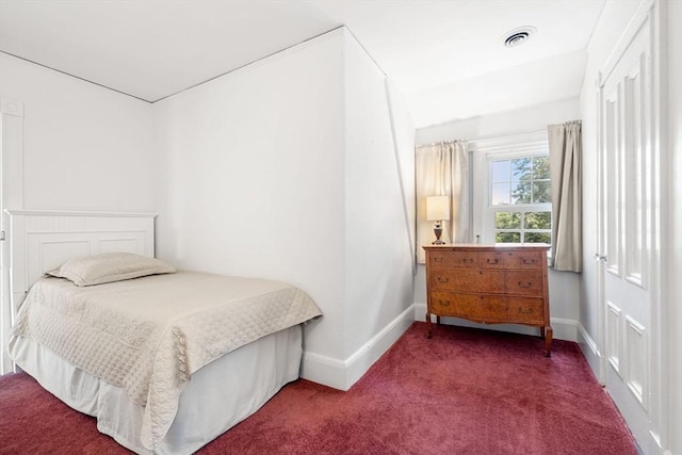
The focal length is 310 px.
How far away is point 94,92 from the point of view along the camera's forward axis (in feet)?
9.19

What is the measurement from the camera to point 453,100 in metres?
3.07

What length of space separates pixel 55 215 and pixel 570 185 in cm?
436

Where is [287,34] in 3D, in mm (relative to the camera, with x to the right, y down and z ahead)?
(-371, -1331, 2131)

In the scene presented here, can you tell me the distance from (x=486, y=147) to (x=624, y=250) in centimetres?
183

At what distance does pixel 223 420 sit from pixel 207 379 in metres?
0.25

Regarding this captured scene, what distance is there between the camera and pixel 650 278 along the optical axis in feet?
4.32

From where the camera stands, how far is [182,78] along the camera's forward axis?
273 centimetres

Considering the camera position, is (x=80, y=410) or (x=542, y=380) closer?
(x=80, y=410)

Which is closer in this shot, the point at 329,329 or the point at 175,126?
the point at 329,329

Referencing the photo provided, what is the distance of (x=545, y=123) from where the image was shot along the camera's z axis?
115 inches

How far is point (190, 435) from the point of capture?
1.46 meters

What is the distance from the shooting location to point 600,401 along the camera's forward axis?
1.83m

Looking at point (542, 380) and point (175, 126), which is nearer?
point (542, 380)

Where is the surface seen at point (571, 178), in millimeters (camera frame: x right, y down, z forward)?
(2037, -433, 2727)

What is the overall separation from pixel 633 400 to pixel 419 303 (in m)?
1.99

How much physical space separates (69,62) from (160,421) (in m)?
2.80

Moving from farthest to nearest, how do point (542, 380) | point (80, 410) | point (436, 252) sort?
point (436, 252)
point (542, 380)
point (80, 410)

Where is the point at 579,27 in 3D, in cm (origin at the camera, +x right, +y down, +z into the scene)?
(160, -134, 207)

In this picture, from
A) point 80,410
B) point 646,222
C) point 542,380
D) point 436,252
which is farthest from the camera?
point 436,252

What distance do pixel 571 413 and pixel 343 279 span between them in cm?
148

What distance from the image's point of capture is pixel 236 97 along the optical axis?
257 centimetres

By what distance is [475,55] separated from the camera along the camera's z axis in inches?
95.5
